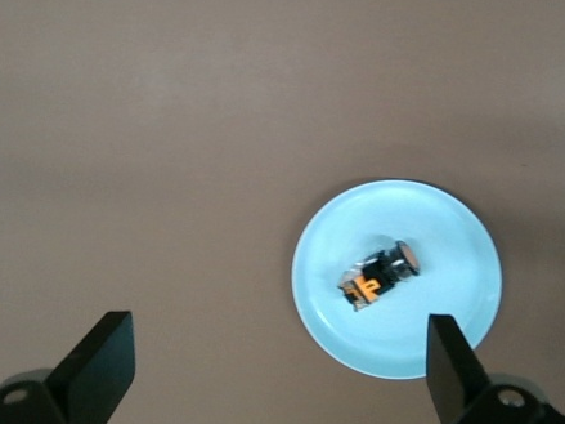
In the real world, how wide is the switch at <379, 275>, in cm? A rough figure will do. 3 cm.
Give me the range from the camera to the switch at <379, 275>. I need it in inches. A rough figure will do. 17 in.
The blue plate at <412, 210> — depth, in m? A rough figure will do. 0.45 m.
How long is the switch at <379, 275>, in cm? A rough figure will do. 7 cm.
